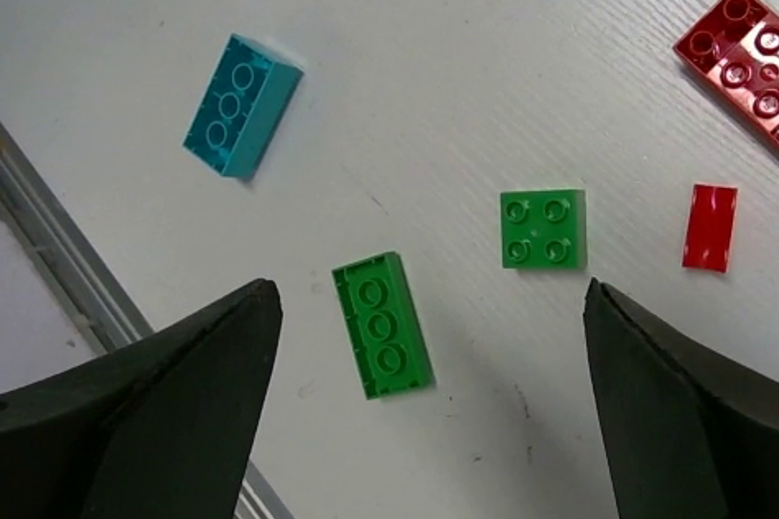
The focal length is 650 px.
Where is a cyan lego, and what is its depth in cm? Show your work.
Pixel: (251, 91)
Endpoints: (211, 167), (269, 51)
Apparent size = sqrt((269 - 211)^2 + (167 - 51)^2) = 130 px
Physical size: about 6.6 cm
Distance = focal length * physical size / apparent size = 650 * 6.6 / 130 = 33.0 cm
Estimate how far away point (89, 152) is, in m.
0.388
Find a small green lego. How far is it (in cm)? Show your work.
Pixel: (544, 223)
Endpoints: (501, 229), (583, 229)
Apparent size = 583 - 501 = 82 px
Physical size: about 3.3 cm
Distance = focal length * physical size / apparent size = 650 * 3.3 / 82 = 26.2 cm
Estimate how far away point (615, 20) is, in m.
0.265
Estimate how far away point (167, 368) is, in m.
0.093
